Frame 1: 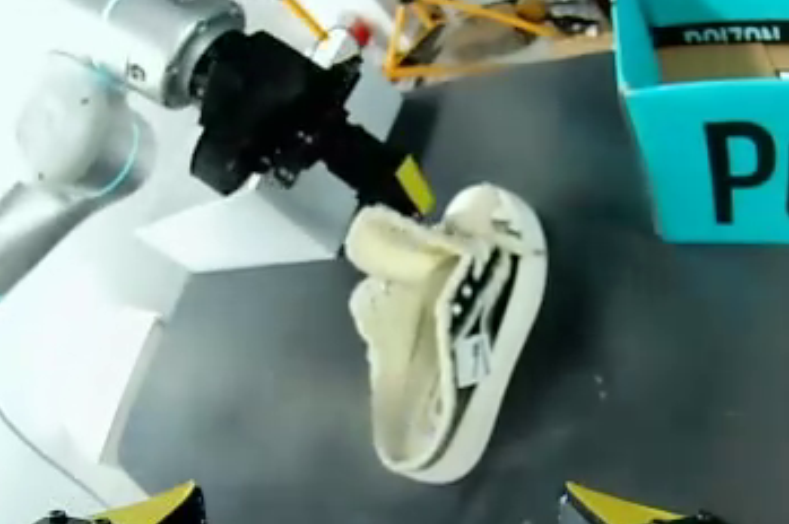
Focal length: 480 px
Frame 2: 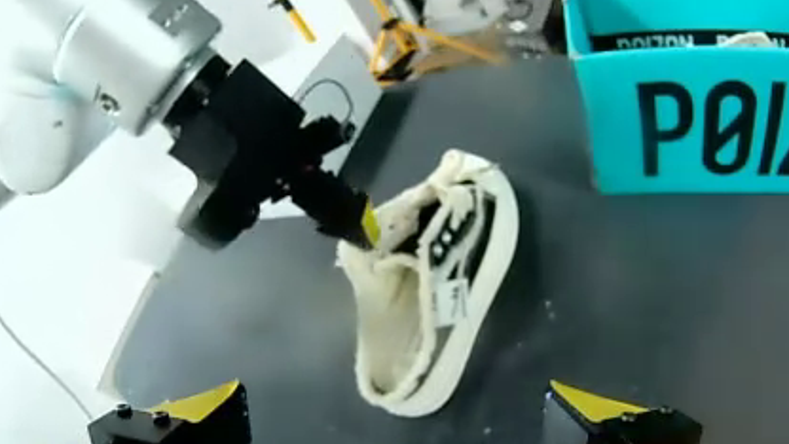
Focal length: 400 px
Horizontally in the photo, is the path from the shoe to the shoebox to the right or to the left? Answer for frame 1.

right

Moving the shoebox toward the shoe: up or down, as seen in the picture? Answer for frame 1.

down

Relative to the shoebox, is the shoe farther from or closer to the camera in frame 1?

farther

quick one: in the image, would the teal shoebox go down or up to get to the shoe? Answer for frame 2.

down

